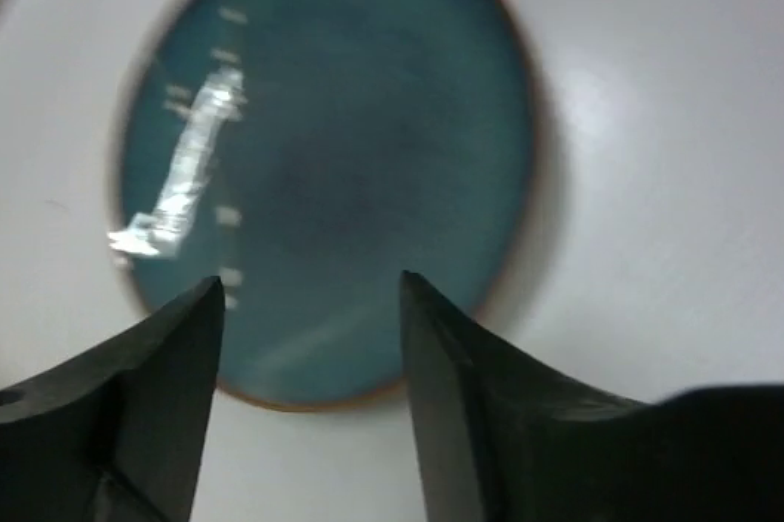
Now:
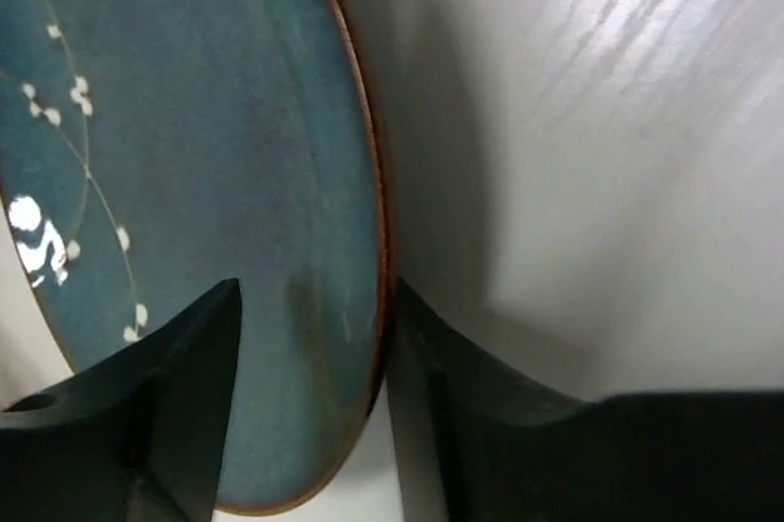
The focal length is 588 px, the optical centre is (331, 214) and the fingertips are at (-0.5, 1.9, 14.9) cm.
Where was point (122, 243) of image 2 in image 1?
[230, 220]
